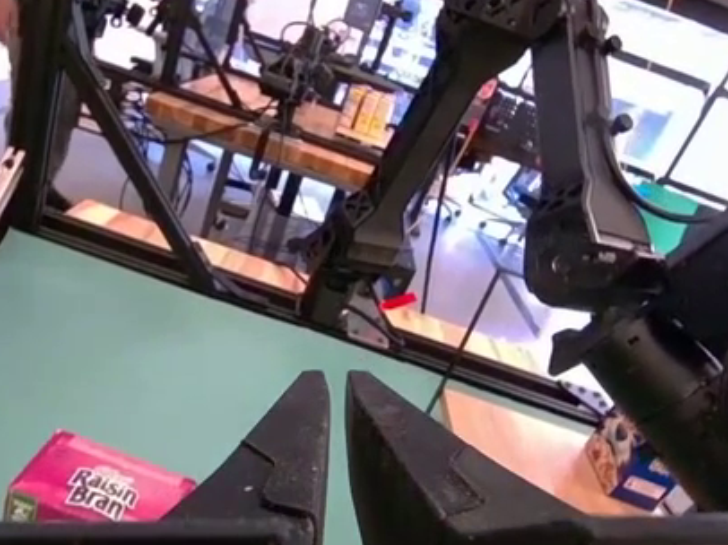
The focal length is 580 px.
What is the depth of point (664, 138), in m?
3.70
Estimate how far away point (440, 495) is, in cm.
6.3
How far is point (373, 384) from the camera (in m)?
0.10
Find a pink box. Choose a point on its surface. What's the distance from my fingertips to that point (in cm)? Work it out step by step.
Where the fingertips would meet: at (351, 400), depth ≈ 10.9 cm
Pink box: at (108, 486), depth ≈ 25.6 cm
Ahead = object depth − fingertip depth = 25.6 − 10.9 = 14.7 cm
Right of the fingertips ≈ -9.3 cm
Down from the fingertips ≈ 6.3 cm
Total distance = √(ahead² + right² + down²) = √(14.7² + (-9.3)² + 6.3²) = 18.5 cm
